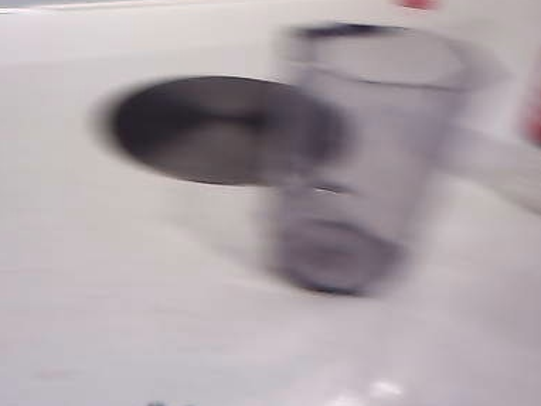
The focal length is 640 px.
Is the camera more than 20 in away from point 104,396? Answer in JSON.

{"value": false}

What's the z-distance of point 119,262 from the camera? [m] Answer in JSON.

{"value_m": 0.291}

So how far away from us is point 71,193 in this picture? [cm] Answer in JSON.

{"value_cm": 33.6}

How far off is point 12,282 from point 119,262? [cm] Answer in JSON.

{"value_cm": 4.6}

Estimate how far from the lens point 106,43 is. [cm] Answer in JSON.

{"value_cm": 54.7}

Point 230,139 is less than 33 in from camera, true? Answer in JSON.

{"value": true}

